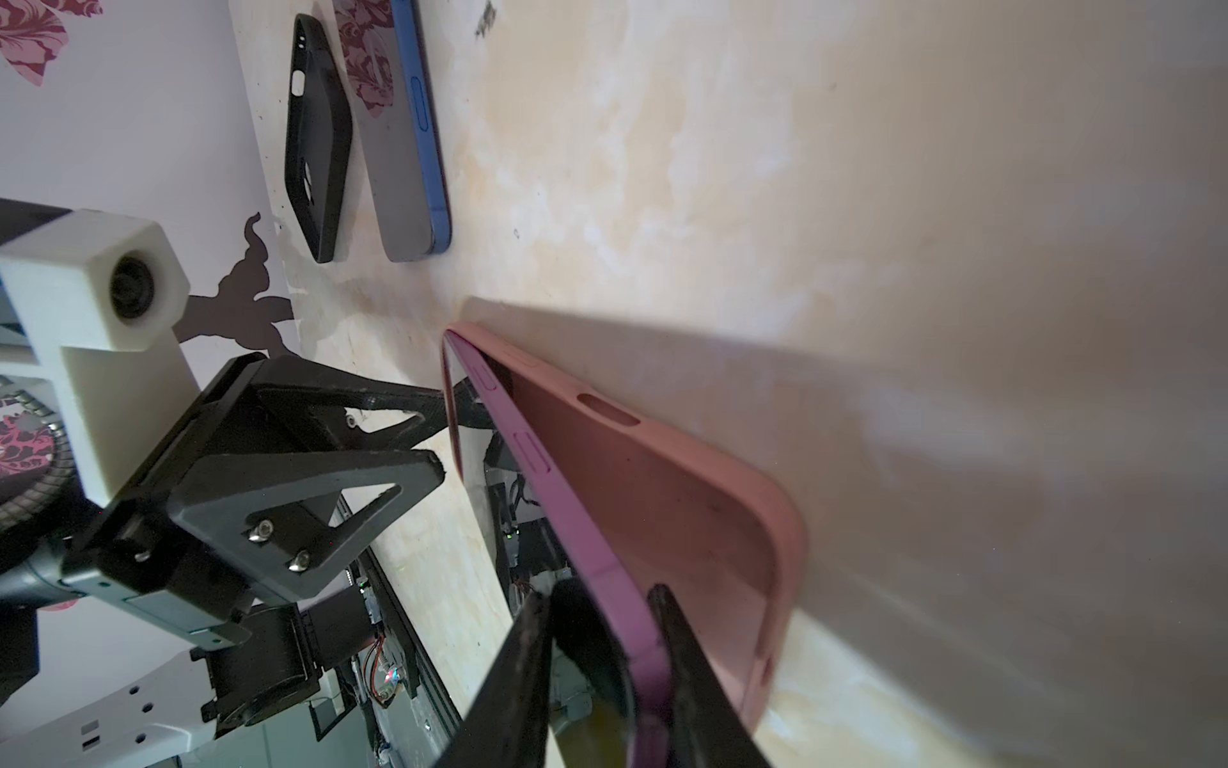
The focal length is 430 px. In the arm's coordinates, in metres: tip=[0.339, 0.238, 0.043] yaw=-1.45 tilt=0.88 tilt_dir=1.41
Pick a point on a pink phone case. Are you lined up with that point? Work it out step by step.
Pink phone case: at (701, 526)
Going straight down, the gripper lands at: (660, 561)
Error right in the picture ~ 0.011 m
Error up in the picture ~ 0.015 m
Picture right, in the arm's axes = (cos(yaw), sin(yaw)) = (cos(-1.45), sin(-1.45)) = (0.121, -0.993)
Picture up, in the arm's axes = (-sin(yaw), cos(yaw)) = (0.993, 0.121)
Move = error right * picture right + error up * picture up = 0.011 * (0.121, -0.993) + 0.015 * (0.993, 0.121) = (0.016, -0.009) m
New position = tip + move = (0.339, 0.238) + (0.016, -0.009) = (0.355, 0.229) m
Distance to move = sqrt(0.016**2 + (-0.009)**2) = 0.018 m
Lined up (within 0.02 m)? 0.018 < 0.02, so yes
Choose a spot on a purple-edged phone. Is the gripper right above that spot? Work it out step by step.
Purple-edged phone: at (590, 705)
Going straight down, the gripper lands at: (660, 561)
Error right in the picture ~ 0.015 m, ignoring height (the point only appears left of the landing spot because of the viewpoint)
Error up in the picture ~ -0.001 m
Picture right, in the arm's axes = (cos(yaw), sin(yaw)) = (cos(-1.45), sin(-1.45)) = (0.121, -0.993)
Picture up, in the arm's axes = (-sin(yaw), cos(yaw)) = (0.993, 0.121)
Move = error right * picture right + error up * picture up = 0.015 * (0.121, -0.993) + (-0.001) * (0.993, 0.121) = (0.001, -0.015) m
New position = tip + move = (0.339, 0.238) + (0.001, -0.015) = (0.340, 0.223) m
Distance to move = sqrt(0.001**2 + (-0.015)**2) = 0.015 m
Lined up (within 0.02 m)? 0.015 < 0.02, so yes
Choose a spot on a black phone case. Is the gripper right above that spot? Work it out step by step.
Black phone case: at (317, 121)
Going straight down, the gripper lands at: (660, 561)
Error right in the picture ~ -0.288 m
Error up in the picture ~ 0.146 m
Picture right, in the arm's axes = (cos(yaw), sin(yaw)) = (cos(-1.45), sin(-1.45)) = (0.121, -0.993)
Picture up, in the arm's axes = (-sin(yaw), cos(yaw)) = (0.993, 0.121)
Move = error right * picture right + error up * picture up = -0.288 * (0.121, -0.993) + 0.146 * (0.993, 0.121) = (0.110, 0.304) m
New position = tip + move = (0.339, 0.238) + (0.110, 0.304) = (0.449, 0.542) m
Distance to move = sqrt(0.110**2 + 0.304**2) = 0.323 m
Lined up (within 0.02 m)? 0.323 >= 0.02, so no
